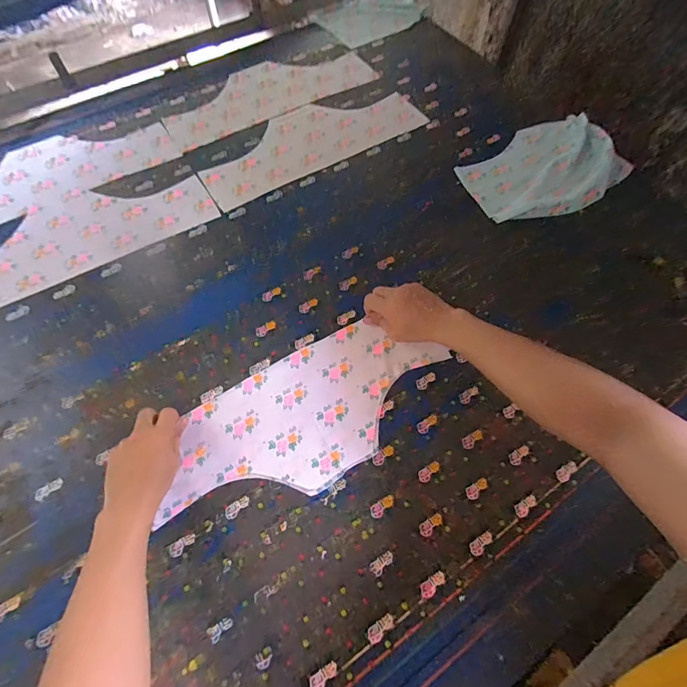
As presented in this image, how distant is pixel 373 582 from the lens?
0.450 metres

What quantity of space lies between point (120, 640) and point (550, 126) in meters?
1.021

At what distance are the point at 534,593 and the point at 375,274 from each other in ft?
1.585

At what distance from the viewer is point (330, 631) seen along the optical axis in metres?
0.432

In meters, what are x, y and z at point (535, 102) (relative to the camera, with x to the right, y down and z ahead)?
(0.685, -0.859, 1.368)

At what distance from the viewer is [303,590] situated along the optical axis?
1.474 feet

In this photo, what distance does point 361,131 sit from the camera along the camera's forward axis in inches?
30.81

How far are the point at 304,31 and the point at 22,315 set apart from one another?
914 millimetres

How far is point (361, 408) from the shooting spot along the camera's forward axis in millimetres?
537

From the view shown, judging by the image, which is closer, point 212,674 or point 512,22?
point 212,674

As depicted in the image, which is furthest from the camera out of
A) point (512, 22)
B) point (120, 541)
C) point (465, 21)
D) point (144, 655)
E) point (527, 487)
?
point (465, 21)

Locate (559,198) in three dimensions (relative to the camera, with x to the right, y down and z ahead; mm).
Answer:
(385, -259, 684)

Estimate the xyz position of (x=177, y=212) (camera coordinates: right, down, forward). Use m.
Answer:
(-0.297, -0.234, 0.685)

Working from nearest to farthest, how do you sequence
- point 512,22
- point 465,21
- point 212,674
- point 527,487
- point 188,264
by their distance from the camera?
point 212,674 → point 527,487 → point 188,264 → point 512,22 → point 465,21

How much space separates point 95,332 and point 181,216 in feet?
0.814

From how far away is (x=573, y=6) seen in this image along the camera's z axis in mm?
1118

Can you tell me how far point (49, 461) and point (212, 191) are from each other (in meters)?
0.504

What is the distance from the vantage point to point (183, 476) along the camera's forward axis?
1.615ft

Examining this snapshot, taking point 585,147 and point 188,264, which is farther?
point 585,147

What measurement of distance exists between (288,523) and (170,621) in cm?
16.5

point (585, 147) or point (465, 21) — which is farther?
point (465, 21)

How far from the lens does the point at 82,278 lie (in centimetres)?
62.8

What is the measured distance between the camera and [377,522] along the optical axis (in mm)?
478
